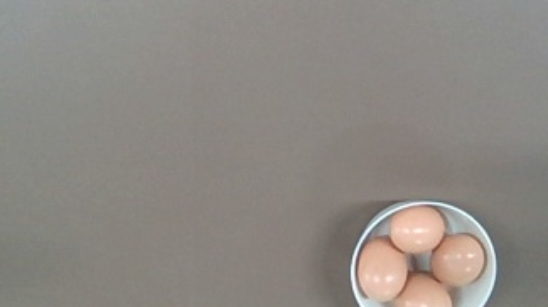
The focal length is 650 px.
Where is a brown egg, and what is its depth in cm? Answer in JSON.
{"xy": [459, 253], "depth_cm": 53.0}
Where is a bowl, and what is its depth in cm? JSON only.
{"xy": [471, 296], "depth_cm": 54.5}
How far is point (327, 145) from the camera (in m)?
0.559
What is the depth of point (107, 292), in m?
0.583
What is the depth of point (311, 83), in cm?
54.9
